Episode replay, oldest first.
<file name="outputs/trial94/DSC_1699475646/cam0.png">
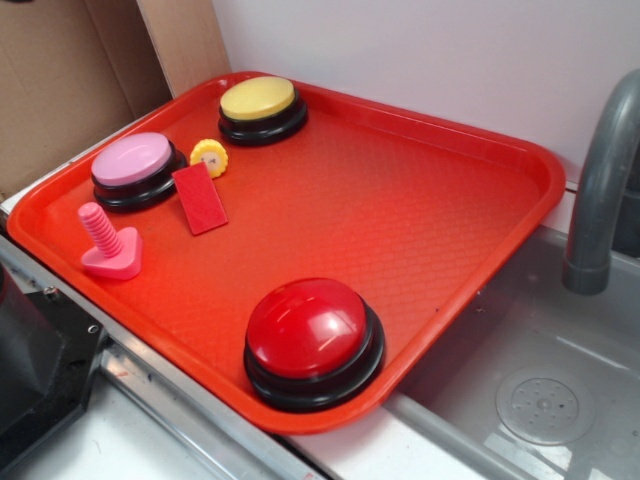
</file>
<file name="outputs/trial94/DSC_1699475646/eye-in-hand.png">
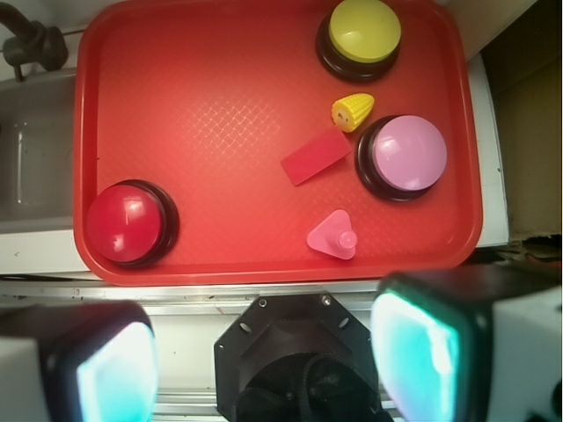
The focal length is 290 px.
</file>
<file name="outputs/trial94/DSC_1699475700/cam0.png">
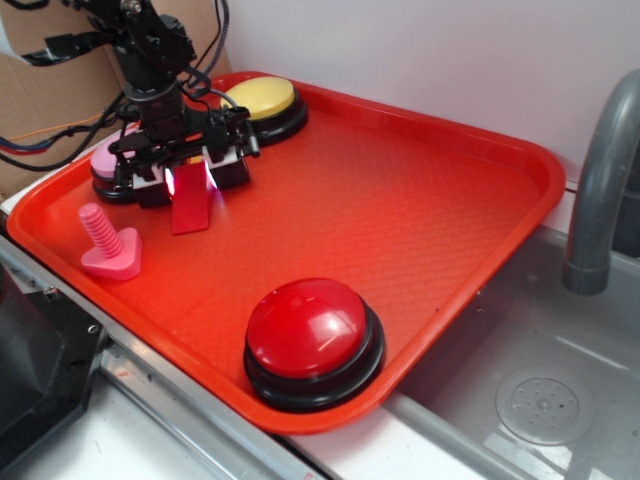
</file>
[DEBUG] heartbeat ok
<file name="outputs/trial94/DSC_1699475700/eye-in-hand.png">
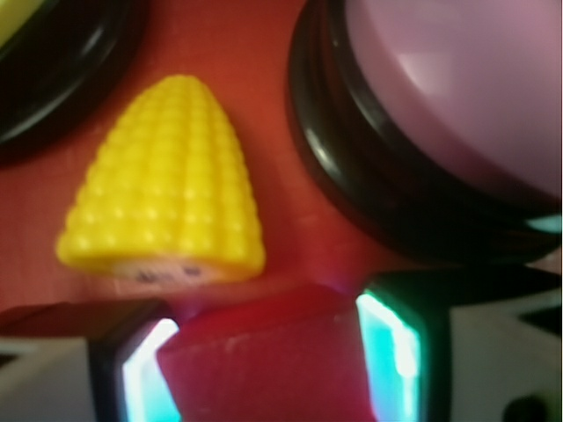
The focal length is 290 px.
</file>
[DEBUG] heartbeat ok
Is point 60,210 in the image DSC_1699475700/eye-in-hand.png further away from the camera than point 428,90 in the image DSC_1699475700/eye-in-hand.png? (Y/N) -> Y
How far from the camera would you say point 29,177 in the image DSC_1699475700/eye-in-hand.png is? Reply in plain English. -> Close to 3 inches.
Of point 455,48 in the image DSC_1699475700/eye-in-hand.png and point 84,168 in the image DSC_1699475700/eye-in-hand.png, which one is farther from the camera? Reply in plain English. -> Point 84,168 in the image DSC_1699475700/eye-in-hand.png is deeper.
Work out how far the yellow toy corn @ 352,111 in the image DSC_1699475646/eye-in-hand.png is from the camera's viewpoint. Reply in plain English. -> It's about 11 inches away.
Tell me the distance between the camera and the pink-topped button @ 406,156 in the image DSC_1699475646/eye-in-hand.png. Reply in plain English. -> The camera is 11 inches from the pink-topped button @ 406,156 in the image DSC_1699475646/eye-in-hand.png.
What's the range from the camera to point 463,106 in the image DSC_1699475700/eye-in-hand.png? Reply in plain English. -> That's 2 inches.
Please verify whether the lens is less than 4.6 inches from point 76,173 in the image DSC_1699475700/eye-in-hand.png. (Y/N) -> Y
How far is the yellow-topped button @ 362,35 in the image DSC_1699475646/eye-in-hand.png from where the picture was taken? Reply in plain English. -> 11 inches.
